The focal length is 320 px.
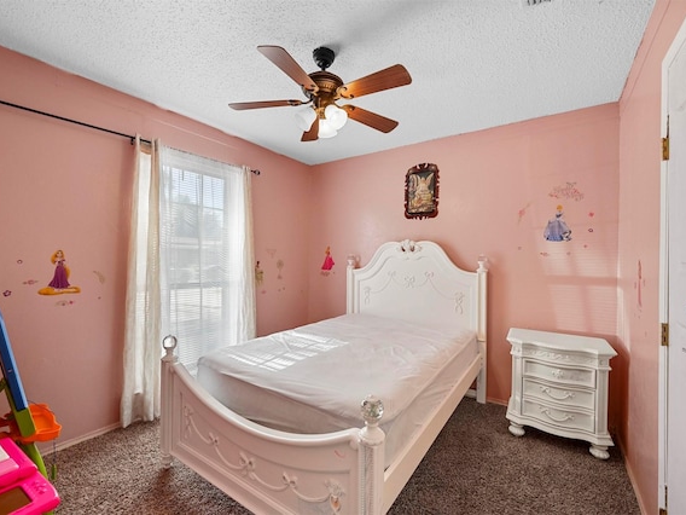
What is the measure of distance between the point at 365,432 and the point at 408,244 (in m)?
2.39

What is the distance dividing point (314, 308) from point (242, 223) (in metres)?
1.55

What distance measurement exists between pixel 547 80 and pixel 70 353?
3805 millimetres

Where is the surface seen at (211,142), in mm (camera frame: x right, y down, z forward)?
(-1264, -1115, 3051)

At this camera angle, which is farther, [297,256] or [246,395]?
[297,256]

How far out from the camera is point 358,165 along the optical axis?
12.7 feet

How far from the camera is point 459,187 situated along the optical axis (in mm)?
3163

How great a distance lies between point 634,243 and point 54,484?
366 cm

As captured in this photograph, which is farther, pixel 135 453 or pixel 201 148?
pixel 201 148

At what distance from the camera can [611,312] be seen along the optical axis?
2461mm

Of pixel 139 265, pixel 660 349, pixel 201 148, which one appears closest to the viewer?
pixel 660 349

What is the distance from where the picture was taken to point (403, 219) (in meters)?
3.50

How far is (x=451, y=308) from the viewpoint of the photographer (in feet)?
9.99

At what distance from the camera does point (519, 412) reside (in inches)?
91.4

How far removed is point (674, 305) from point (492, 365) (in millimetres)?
1921

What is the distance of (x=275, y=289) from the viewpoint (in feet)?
12.4

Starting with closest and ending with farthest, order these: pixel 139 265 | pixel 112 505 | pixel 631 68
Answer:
pixel 112 505, pixel 631 68, pixel 139 265

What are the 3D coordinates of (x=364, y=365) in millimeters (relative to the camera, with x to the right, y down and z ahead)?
(125, 639, 1869)

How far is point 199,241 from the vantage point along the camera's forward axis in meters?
2.94

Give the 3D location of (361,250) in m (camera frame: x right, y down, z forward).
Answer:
(0.23, -0.08, 3.80)

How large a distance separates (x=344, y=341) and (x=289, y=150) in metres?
2.39

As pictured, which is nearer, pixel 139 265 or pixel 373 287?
pixel 139 265

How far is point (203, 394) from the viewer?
1691mm
